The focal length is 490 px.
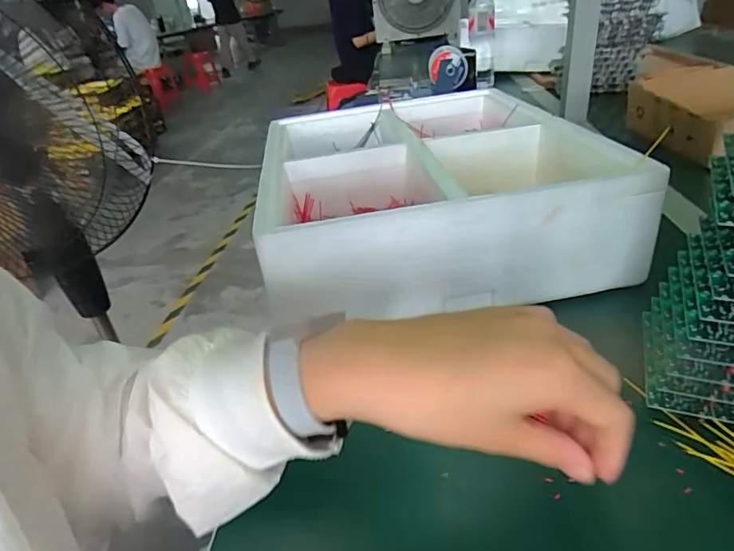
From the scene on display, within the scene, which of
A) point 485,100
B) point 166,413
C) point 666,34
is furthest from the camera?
point 666,34

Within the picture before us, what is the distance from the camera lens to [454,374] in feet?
0.662

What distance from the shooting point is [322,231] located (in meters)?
0.364

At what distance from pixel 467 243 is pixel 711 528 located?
223 mm

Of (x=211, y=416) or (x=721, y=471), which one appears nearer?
(x=211, y=416)

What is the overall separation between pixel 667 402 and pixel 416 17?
211.1cm

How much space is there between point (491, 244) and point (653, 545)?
215 mm

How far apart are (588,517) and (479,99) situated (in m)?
0.580

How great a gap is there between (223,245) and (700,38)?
2.030m

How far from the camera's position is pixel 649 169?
0.384 metres

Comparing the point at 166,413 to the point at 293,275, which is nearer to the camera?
the point at 166,413

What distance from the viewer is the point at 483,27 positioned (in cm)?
120.7

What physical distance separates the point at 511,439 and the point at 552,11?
1588 millimetres

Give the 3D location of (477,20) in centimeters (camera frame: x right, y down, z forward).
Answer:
(26.6, -61.4, 118.9)

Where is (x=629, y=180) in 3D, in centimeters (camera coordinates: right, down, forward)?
(20.0, -7.3, 37.8)

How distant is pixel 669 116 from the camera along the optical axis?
69.9 centimetres

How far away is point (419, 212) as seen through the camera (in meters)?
0.363

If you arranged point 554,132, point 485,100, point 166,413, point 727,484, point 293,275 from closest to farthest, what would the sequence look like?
point 166,413, point 727,484, point 293,275, point 554,132, point 485,100

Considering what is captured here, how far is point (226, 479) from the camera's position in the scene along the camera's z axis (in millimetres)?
252

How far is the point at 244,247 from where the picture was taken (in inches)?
93.53

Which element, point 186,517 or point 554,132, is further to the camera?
point 554,132

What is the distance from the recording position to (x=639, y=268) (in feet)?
1.365

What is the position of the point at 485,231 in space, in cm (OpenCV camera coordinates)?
(9.1, -3.3, 37.9)
